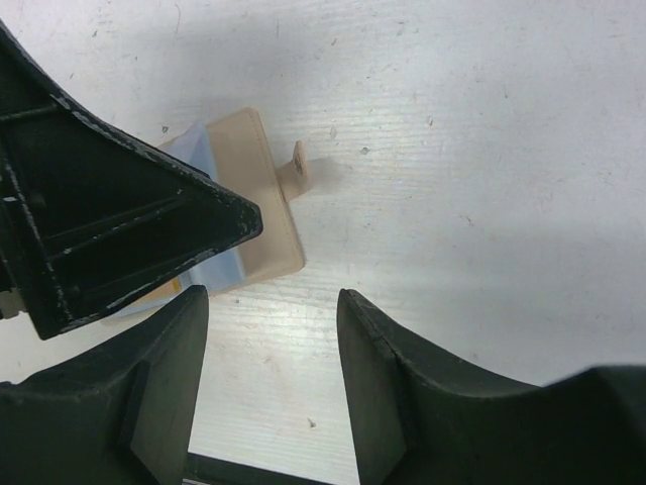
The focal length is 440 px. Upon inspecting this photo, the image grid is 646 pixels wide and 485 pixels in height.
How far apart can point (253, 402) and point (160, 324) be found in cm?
20.2

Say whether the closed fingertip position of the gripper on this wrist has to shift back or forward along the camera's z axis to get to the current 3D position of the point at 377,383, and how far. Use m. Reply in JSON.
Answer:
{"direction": "back", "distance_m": 0.057}

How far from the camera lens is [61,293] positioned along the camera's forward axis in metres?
0.123

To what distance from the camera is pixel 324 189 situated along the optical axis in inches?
10.30

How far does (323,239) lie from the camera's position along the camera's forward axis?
264mm

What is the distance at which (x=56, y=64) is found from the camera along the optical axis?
294 millimetres

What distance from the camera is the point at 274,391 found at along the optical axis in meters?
0.281

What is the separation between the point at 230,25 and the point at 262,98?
0.050 metres

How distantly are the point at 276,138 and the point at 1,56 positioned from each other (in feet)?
0.555

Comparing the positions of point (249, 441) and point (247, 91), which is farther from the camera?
point (249, 441)

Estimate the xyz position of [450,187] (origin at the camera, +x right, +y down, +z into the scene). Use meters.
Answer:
(0.069, -0.030, 0.247)

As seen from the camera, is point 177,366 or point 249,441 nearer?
point 177,366

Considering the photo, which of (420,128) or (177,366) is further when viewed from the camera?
(420,128)

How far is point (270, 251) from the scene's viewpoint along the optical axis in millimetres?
270

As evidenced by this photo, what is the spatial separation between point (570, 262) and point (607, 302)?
26mm

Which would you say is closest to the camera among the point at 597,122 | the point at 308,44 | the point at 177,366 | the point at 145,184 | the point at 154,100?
the point at 177,366

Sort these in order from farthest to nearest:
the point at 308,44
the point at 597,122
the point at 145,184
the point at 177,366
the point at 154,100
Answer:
1. the point at 154,100
2. the point at 308,44
3. the point at 597,122
4. the point at 145,184
5. the point at 177,366

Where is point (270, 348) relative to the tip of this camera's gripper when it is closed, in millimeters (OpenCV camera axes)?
(-16, 49, 130)

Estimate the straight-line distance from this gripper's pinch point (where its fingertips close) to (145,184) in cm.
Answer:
5.6

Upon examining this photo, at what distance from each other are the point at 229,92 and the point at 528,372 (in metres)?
0.236

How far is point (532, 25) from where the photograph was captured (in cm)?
23.1

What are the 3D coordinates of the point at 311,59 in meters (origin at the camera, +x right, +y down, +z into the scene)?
(-0.007, -0.107, 0.256)

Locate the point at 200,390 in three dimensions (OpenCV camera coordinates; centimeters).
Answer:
(-8.4, 10.1, 29.2)

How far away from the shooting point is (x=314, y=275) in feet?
0.878

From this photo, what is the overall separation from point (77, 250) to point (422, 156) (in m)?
0.184

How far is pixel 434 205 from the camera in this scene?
0.249 m

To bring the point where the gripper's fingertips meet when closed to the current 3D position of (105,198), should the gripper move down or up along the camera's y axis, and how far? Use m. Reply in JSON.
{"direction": "up", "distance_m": 0.032}
